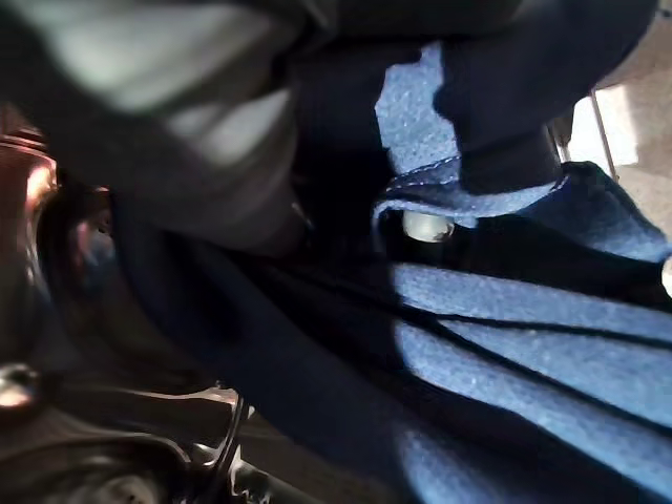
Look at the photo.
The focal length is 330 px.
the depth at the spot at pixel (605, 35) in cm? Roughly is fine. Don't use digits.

Nine centimetres

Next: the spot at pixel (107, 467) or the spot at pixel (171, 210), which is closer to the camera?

The spot at pixel (171, 210)

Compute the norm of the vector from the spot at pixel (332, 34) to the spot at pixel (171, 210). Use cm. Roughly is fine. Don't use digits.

Four centimetres

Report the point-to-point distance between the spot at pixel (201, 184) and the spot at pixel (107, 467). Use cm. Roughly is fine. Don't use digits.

Twelve centimetres

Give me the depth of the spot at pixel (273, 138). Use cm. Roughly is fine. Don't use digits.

Six centimetres

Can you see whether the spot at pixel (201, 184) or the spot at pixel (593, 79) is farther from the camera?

The spot at pixel (593, 79)

